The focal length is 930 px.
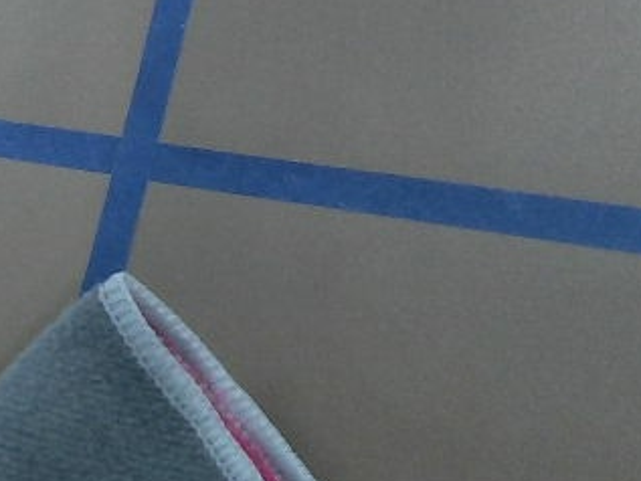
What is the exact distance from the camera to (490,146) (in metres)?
0.213

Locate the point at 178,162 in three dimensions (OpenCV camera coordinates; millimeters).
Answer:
(-35, -19, 228)

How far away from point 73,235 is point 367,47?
0.086 metres

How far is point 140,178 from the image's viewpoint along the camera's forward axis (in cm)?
22.9

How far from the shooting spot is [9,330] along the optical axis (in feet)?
0.745

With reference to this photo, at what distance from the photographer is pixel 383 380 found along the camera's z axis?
20.6cm

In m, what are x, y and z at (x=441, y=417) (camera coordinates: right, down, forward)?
(0.026, 0.038, 0.202)

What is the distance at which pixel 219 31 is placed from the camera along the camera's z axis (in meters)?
0.234

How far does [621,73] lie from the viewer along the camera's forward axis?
0.211m

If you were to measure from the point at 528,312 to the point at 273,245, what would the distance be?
0.195 feet

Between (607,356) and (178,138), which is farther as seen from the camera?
(178,138)

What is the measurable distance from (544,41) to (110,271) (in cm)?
11.6

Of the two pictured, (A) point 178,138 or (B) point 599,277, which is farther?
(A) point 178,138

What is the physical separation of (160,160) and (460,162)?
7.3cm

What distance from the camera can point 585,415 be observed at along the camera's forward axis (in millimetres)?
196

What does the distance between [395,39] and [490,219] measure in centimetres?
5.0

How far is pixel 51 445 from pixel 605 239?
126mm

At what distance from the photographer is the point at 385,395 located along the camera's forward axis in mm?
205

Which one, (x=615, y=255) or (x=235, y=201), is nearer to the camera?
(x=615, y=255)

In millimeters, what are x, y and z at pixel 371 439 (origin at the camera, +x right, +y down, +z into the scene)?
(11, 43, 204)

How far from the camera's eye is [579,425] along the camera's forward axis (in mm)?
196
